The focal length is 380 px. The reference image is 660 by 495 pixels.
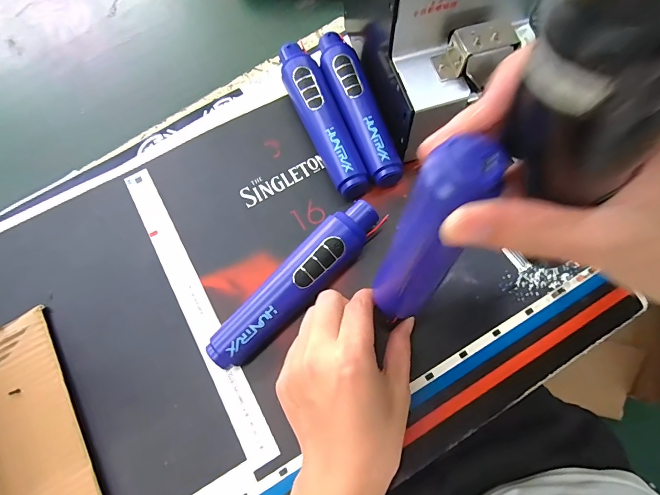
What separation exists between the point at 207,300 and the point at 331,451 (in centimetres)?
17.1

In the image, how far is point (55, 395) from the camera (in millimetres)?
305

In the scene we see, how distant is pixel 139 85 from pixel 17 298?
0.956 feet

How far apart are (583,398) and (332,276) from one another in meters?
0.950

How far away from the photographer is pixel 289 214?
1.178 feet

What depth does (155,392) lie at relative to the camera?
310 millimetres

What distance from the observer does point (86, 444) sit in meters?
0.297

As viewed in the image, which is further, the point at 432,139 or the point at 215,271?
the point at 215,271

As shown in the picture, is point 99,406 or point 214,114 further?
point 214,114

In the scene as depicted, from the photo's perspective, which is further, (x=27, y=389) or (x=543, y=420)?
(x=543, y=420)

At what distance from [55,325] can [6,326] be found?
41mm

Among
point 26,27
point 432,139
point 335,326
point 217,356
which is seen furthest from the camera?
point 26,27

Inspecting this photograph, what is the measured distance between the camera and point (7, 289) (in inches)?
13.63

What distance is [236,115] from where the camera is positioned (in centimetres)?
40.1

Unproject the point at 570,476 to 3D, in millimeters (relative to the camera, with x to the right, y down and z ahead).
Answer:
(246, 235, 381)

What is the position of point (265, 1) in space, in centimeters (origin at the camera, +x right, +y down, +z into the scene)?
(-8.3, -31.2, 48.2)

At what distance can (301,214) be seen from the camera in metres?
0.357

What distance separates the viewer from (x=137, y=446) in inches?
11.75

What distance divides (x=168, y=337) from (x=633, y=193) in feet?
1.067

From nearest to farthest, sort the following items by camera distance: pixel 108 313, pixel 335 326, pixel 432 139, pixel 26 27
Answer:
pixel 432 139 → pixel 335 326 → pixel 108 313 → pixel 26 27

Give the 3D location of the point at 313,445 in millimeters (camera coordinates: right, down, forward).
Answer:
(-10, 126, 241)

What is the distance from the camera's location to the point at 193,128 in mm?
398

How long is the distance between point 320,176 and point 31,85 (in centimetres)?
39.2
